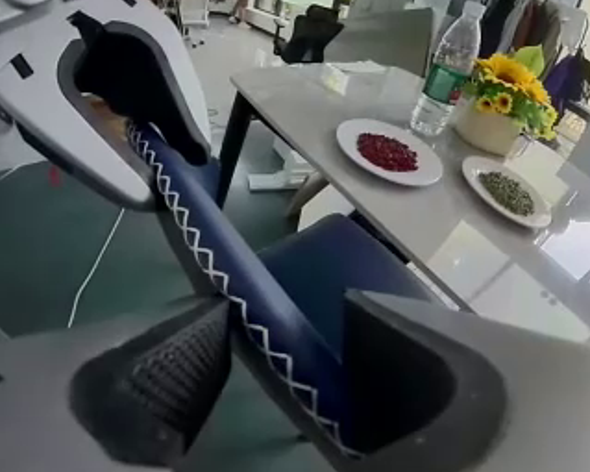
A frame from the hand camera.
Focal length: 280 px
Estimate depth: the spot at 221,2. Answer in a sentence.
Relative to the camera, the spot at 221,2 sits at a depth of 4.4 m.
What is the depth value of the spot at 498,30? Tell me briefly.
The depth of the spot at 498,30 is 1.8 m.
So how far away from us is the spot at 348,124 in this picture? Answer in a sentence.
The range from the camera to the spot at 348,124 is 0.4 m.
Estimate the distance from the camera to the spot at 393,76. Answer in a sentence.
In camera coordinates, the spot at 393,76 has a depth of 0.7 m.
Depth estimate for the spot at 418,10, please. Answer in a sentence.
Seen from the camera, the spot at 418,10 lies at a depth of 2.1 m.
Need the farther of the spot at 161,49 and the spot at 200,62 from the camera. Answer in a sentence.
Between the spot at 161,49 and the spot at 200,62, the object deeper in the scene is the spot at 200,62.
